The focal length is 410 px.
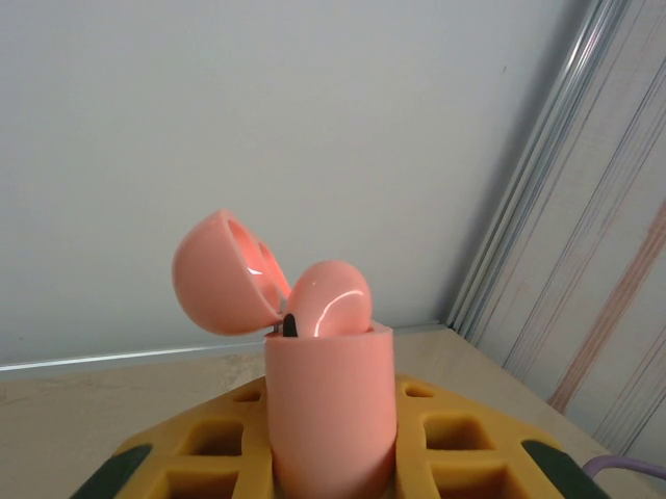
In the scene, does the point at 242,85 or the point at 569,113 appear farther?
the point at 569,113

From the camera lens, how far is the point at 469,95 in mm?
749

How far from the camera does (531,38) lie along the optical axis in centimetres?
76.6

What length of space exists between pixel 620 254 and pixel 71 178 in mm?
853

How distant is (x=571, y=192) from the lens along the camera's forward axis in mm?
778

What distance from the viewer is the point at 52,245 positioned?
499 mm

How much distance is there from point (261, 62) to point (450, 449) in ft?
1.815

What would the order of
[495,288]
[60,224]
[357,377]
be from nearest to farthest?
[357,377]
[60,224]
[495,288]

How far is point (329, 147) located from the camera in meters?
0.641

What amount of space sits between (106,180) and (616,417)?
2.895 ft

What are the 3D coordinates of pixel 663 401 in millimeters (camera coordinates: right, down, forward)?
(538, 246, 651)

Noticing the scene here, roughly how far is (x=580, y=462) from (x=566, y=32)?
2.536 ft

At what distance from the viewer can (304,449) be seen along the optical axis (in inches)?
2.48

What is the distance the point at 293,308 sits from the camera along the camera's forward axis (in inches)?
2.75

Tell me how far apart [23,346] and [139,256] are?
18.8 centimetres

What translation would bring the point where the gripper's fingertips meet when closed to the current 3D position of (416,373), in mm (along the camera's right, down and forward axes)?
(146, 177, 598)

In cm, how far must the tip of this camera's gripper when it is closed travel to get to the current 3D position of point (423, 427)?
2.8

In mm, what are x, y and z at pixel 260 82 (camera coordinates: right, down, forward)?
(-92, -222, 542)

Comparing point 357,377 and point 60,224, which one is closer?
point 357,377

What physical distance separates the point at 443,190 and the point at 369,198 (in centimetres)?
18.8

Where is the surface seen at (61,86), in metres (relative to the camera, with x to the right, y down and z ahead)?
(-0.289, -0.176, 0.436)

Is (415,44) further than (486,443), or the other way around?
(415,44)

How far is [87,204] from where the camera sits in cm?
49.9

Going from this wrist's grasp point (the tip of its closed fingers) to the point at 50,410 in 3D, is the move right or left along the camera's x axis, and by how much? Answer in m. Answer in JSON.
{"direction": "left", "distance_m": 0.291}

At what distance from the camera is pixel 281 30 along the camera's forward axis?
20.71 inches

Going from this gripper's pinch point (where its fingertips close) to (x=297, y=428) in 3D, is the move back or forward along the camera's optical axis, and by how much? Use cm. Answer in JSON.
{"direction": "back", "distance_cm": 3.2}

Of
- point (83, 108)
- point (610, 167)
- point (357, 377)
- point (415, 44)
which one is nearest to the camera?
point (357, 377)
